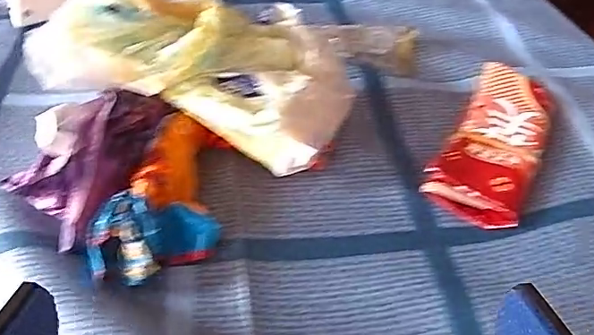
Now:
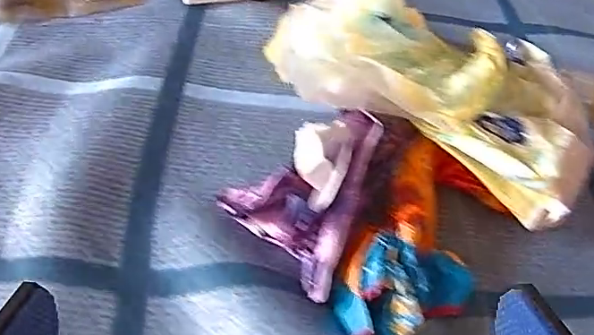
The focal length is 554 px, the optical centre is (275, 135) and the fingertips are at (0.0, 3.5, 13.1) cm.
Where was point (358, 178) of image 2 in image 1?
[95, 147]
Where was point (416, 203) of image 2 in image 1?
[157, 163]
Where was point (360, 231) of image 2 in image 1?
[108, 192]
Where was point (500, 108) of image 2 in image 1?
[238, 68]
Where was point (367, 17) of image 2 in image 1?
[91, 10]
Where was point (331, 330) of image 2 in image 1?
[83, 278]
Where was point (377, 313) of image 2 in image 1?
[112, 259]
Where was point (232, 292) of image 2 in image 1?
[11, 254]
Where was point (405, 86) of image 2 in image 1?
[113, 62]
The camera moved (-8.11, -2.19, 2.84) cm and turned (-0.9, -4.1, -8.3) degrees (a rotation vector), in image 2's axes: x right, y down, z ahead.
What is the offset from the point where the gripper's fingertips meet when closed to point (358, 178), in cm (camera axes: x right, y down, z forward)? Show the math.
In image 1: (95, 147)
Lens distortion: small
Corrected for the turn = (95, 147) rotated by (0.9, 4.1, 8.3) degrees = (139, 115)
Parallax in x = 139 − 358 = -219 px
Pixels from centre = 139 − 275 = -136 px
Depth = (focal length × move right − pixels from centre × move ahead) / parallax = (554 × (-8.11) − (-136) × 2.84) / (-219) = (-4492.94 − (-386.24)) / (-219) = -4106.7 / (-219) = 18.8 cm
Right of the camera = (x − centre x) × depth / focal length = (358 − 275) × 18.8 / 554 = 2.8 cm
Down from the camera = (y − centre y) × depth / focal length = (178 − 135) × 18.8 / 554 = 1.5 cm
Offset = (right, down, depth) − fingertips = (2.8, 1.5, 18.8) − (0.0, 3.5, 13.1) = (2.8, -2.0, 5.7) cm
Between the fingers? no
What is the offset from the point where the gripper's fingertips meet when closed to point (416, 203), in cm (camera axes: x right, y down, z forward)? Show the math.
In image 1: (157, 163)
Lens distortion: small
Corrected for the turn = (157, 163) rotated by (0.9, 4.1, 8.3) degrees = (196, 140)
Parallax in x = 196 − 416 = -220 px
Pixels from centre = 196 − 275 = -79 px
Depth = (focal length × move right − pixels from centre × move ahead) / parallax = (554 × (-8.11) − (-79) × 2.84) / (-220) = (-4492.94 − (-224.36)) / (-220) = -4268.58 / (-220) = 19.4 cm
Right of the camera ≈ 5.1 cm
Down from the camera ≈ 2.5 cm
Offset = (right, down, depth) − fingertips = (5.1, 2.5, 19.4) − (0.0, 3.5, 13.1) = (5.1, -1.0, 6.3) cm
Between the fingers? no
